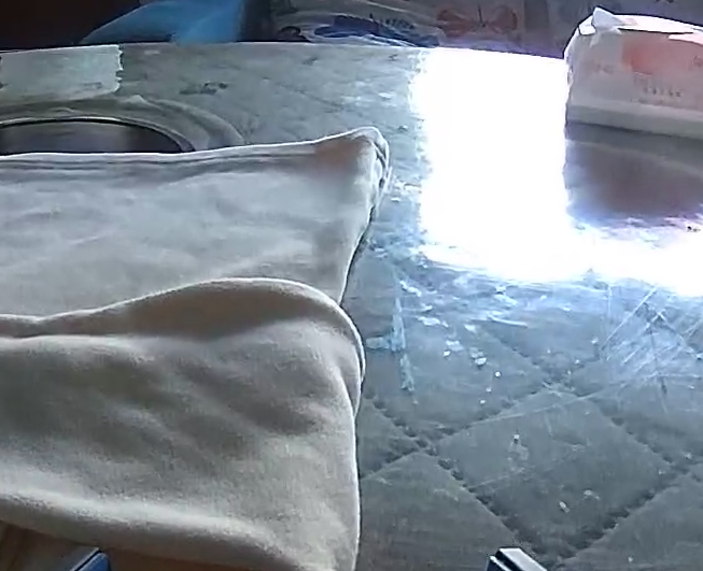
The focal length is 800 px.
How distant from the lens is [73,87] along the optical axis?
570mm

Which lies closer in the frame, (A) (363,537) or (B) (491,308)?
(A) (363,537)

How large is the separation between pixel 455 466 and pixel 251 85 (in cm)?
40.7

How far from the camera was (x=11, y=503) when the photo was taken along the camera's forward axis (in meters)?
0.16

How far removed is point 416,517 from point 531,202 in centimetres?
21.5

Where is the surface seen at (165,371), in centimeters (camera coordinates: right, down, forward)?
(-4.8, 2.2, 20.3)

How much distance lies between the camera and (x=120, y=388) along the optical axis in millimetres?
199

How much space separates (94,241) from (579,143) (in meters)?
0.28

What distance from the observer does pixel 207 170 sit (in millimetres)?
388

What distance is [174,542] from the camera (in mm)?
146

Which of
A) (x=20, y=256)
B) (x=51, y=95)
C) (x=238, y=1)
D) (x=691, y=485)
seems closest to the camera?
(x=691, y=485)

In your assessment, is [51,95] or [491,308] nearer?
[491,308]

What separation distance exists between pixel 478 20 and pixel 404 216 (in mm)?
1596

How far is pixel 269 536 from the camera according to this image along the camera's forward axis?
148 mm

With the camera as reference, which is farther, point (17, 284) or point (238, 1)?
point (238, 1)

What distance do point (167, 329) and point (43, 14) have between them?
241.2cm

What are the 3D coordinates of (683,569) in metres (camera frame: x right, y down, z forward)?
(0.082, 0.067, 0.175)

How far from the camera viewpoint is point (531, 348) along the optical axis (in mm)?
260

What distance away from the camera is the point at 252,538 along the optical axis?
0.478 feet

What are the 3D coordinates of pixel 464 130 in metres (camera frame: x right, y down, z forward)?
(0.067, -0.092, 0.464)

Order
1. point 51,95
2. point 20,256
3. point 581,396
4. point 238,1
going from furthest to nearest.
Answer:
point 238,1, point 51,95, point 20,256, point 581,396

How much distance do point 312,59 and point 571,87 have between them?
0.22 metres

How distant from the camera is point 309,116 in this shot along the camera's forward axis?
1.583 ft
